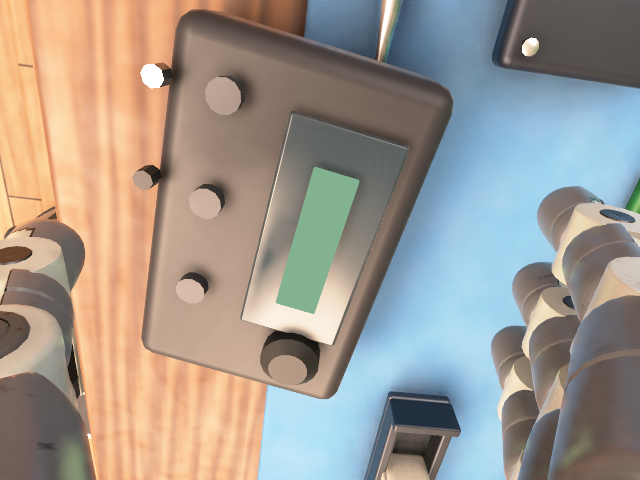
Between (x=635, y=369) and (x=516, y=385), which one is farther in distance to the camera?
(x=516, y=385)

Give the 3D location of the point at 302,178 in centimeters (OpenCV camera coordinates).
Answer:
(-0.8, -2.9, 19.9)

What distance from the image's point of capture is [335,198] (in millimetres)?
199

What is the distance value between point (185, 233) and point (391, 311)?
155 mm

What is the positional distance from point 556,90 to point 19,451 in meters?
0.272

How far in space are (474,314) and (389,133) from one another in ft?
0.561

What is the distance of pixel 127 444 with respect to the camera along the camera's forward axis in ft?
1.220

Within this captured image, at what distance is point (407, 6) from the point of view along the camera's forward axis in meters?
0.216

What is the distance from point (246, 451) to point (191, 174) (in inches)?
10.98

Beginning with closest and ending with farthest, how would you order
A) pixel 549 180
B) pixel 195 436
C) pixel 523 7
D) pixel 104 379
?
pixel 523 7 → pixel 549 180 → pixel 104 379 → pixel 195 436

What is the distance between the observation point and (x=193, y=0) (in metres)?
0.221

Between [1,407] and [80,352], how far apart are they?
28.7cm

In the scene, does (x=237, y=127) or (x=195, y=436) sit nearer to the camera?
(x=237, y=127)

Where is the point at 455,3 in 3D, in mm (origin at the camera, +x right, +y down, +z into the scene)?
(69, -120, 216)

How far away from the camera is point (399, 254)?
0.281 m

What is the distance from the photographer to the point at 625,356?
64mm

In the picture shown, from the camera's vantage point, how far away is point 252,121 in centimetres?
19.3

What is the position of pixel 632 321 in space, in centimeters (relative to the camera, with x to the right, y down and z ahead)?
(5.3, 1.4, 7.2)

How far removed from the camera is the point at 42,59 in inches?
9.15

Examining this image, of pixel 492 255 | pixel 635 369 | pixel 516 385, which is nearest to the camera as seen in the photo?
pixel 635 369

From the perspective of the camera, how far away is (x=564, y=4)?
0.193 metres

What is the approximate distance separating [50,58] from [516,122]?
0.263m
